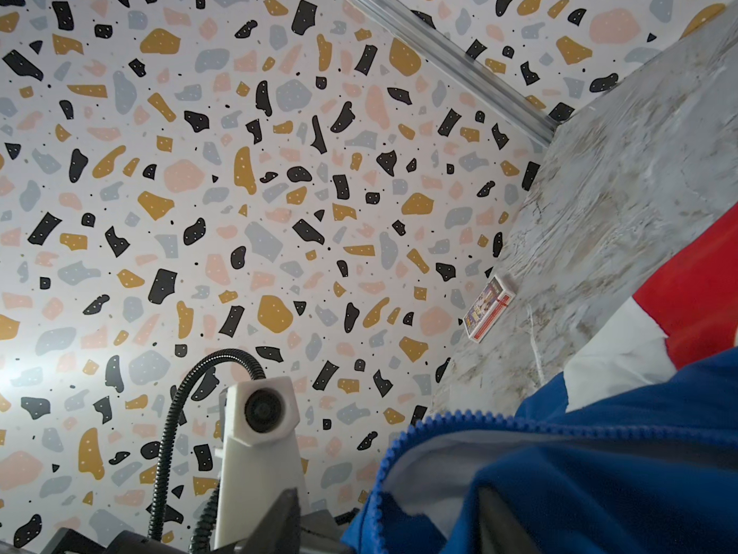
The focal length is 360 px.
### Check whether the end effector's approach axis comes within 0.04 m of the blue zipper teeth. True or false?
True

